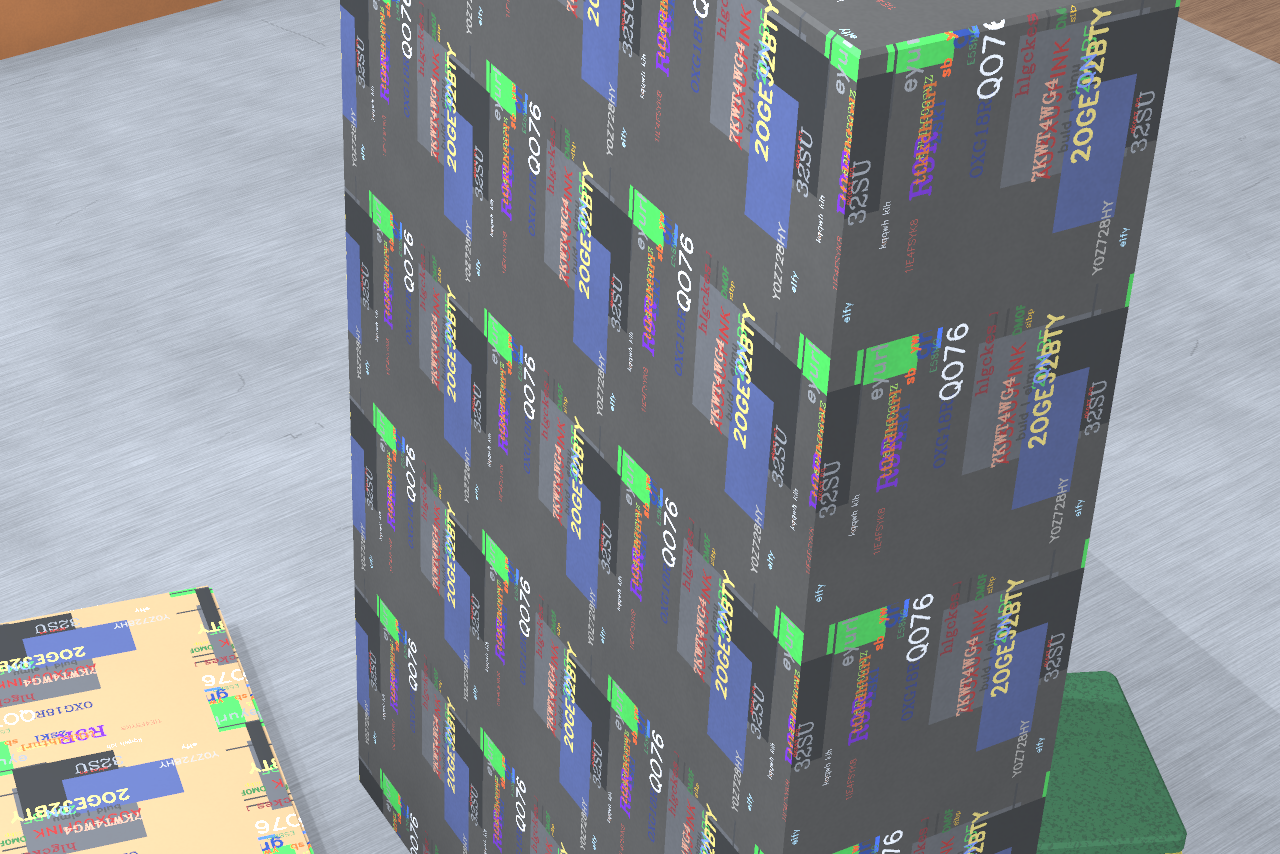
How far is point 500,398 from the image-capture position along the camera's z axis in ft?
1.734

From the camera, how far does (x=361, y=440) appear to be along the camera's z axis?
1.991 ft

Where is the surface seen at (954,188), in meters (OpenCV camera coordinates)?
(0.049, -0.037, 0.404)

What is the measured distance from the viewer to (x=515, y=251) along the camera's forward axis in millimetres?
504

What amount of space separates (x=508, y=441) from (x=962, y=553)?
117 millimetres

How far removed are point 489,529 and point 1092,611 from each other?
25.6cm

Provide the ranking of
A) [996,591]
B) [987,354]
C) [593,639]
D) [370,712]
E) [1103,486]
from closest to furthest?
[987,354]
[996,591]
[593,639]
[370,712]
[1103,486]

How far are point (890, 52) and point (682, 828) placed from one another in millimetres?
181

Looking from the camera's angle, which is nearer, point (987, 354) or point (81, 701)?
point (987, 354)

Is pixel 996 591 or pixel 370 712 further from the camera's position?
pixel 370 712

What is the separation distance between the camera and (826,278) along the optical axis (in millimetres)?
404

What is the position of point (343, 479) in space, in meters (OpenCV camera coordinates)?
(-0.090, 0.016, 0.786)

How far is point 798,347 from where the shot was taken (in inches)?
16.42

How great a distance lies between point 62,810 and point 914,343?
30.5cm

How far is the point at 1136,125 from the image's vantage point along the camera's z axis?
0.418 m

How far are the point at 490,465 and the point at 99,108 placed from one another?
1.612ft

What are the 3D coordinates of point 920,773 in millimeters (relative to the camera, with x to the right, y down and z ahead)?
(51, 64, 476)

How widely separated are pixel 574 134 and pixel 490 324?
66mm

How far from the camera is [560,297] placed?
491 mm

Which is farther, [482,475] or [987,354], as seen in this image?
[482,475]

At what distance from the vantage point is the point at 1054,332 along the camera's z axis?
43.3 cm

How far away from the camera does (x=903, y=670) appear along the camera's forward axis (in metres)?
0.458

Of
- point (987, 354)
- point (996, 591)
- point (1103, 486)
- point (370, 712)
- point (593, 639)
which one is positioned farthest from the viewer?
point (1103, 486)
